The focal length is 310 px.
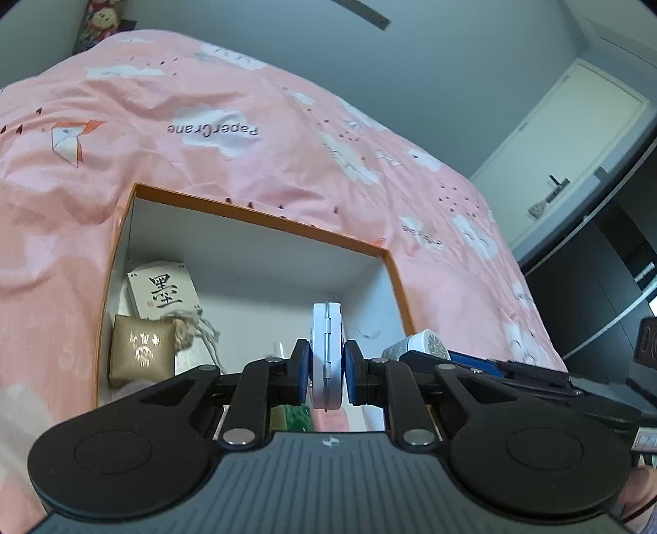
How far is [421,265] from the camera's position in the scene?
18.37 inches

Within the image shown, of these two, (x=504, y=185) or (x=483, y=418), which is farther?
(x=504, y=185)

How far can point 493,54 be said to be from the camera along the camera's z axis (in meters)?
1.584

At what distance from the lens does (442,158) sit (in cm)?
230.1

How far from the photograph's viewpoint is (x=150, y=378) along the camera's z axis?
207mm

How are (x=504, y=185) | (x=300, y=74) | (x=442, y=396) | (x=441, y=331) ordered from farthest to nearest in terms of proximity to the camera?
1. (x=504, y=185)
2. (x=300, y=74)
3. (x=441, y=331)
4. (x=442, y=396)

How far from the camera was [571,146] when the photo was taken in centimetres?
162.5

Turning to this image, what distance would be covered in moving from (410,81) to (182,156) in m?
1.957

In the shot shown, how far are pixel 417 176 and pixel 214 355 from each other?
36.92 inches

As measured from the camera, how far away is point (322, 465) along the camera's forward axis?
2.09 inches

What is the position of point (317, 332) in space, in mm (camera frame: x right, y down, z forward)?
(-6, 26, 142)

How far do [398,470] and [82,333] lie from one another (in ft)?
0.802

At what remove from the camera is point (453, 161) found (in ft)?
7.658

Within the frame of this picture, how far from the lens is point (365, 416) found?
1.118 ft

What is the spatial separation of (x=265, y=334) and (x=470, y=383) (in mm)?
282

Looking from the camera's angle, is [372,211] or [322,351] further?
[372,211]

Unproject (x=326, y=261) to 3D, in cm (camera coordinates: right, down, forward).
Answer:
(-0.4, -1.8, 36.3)

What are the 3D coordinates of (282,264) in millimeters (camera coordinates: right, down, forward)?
(-54, -14, 352)

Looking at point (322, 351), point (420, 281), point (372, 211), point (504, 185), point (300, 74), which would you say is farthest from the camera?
point (504, 185)

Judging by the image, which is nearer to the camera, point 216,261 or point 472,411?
point 472,411

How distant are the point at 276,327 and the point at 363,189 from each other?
44.1 cm

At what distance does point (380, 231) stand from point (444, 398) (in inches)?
20.73

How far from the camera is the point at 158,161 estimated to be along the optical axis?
0.359 meters
